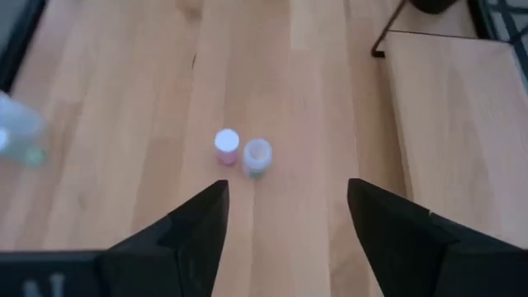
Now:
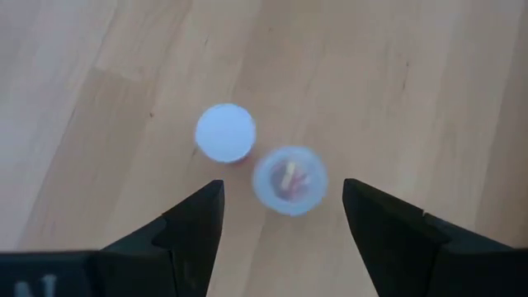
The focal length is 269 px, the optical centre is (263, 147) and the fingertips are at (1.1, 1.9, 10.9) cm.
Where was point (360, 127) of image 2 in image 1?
[289, 132]
